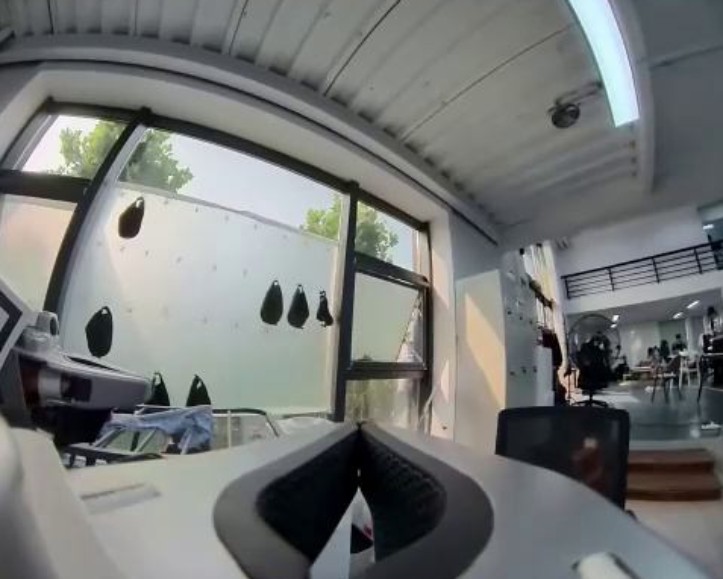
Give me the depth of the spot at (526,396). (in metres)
roughly 1.493m
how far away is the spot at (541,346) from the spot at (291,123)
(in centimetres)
roughly 292.3cm
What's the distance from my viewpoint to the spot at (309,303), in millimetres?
roughly 1494mm
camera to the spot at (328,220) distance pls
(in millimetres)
roughly 1728mm
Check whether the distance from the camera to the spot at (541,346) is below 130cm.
no
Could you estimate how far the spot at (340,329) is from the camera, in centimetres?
roughly 148.6cm
